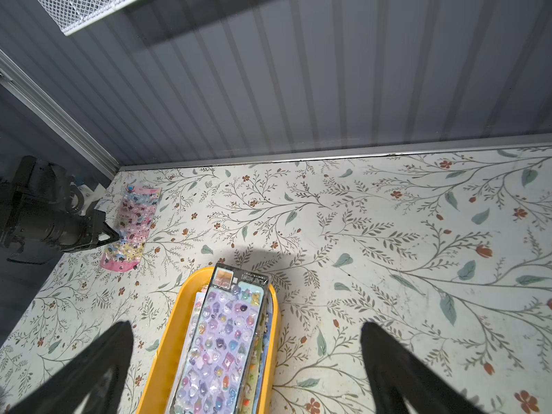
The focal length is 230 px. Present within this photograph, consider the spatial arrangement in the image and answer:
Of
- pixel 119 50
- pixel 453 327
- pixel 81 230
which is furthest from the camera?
pixel 119 50

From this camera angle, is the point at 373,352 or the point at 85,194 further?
the point at 85,194

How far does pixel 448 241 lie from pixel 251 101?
0.396 m

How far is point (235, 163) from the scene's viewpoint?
0.582 metres

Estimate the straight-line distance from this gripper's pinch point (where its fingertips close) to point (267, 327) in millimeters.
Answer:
259

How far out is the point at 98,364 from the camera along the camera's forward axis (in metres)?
0.064

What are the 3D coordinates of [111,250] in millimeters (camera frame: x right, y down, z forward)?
(-413, 102, 536)

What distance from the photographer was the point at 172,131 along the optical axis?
1.906 ft

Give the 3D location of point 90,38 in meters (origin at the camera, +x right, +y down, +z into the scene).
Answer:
(-0.377, -0.319, 0.421)

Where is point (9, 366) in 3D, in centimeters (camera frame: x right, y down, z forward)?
(-57.1, 32.0, 43.2)

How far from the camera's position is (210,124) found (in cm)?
53.7

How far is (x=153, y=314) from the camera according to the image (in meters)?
0.416

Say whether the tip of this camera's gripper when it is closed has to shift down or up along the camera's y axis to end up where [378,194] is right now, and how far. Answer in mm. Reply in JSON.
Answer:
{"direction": "up", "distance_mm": 70}

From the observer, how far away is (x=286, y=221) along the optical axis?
45.1cm

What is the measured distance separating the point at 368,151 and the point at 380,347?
0.452 metres

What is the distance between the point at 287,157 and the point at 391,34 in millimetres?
270

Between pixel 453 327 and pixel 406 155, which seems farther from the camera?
pixel 406 155

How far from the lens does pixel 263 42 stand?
0.376 m

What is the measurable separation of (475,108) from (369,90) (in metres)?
0.162

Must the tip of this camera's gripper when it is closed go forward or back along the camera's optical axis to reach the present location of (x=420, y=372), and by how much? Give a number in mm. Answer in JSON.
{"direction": "back", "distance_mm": 20}

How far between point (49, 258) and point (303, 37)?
2.705 feet

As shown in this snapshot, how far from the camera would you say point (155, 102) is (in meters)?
0.514

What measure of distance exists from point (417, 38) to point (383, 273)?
30.9 centimetres

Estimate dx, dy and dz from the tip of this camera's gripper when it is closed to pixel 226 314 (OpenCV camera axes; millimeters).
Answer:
(-60, 92, 227)

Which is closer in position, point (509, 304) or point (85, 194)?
point (509, 304)

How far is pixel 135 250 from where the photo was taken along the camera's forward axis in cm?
51.4

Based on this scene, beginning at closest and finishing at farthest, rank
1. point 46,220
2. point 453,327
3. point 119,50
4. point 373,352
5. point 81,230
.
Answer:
point 373,352 < point 453,327 < point 46,220 < point 81,230 < point 119,50
